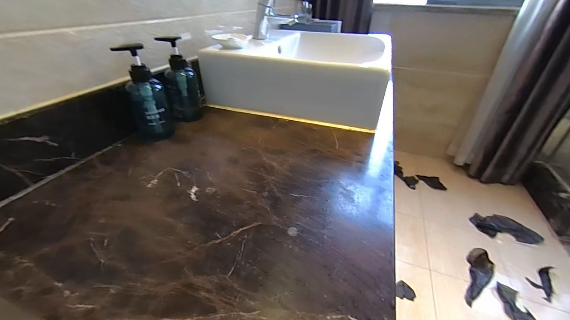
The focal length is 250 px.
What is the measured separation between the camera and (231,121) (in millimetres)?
544

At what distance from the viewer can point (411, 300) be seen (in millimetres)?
854

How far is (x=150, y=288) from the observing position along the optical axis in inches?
9.44

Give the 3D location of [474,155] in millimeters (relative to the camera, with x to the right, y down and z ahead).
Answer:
(987, -22, 1293)

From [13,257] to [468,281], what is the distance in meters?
1.209

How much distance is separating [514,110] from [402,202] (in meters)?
0.626

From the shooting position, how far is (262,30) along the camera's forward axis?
67.6 centimetres

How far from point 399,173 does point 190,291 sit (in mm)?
1385

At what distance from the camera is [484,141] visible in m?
1.231

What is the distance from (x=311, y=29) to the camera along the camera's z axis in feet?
3.333

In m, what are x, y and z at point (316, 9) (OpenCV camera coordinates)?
(0.157, -0.744, 1.223)

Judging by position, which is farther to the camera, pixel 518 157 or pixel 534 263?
pixel 518 157

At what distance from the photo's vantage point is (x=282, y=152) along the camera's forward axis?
1.456 ft

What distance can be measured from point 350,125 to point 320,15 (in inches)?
37.76

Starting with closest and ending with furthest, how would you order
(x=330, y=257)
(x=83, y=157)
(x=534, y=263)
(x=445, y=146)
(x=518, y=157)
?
1. (x=330, y=257)
2. (x=83, y=157)
3. (x=534, y=263)
4. (x=518, y=157)
5. (x=445, y=146)

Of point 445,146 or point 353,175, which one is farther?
point 445,146

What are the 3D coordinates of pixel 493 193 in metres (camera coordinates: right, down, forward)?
(1.093, 0.174, 1.296)

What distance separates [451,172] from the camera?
135.8 centimetres

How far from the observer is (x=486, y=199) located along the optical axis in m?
1.215

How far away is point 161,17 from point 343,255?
0.559 m

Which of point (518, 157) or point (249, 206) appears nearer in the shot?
point (249, 206)

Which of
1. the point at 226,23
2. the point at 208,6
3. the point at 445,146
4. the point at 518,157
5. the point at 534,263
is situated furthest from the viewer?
the point at 445,146

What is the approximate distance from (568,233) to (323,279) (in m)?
1.358
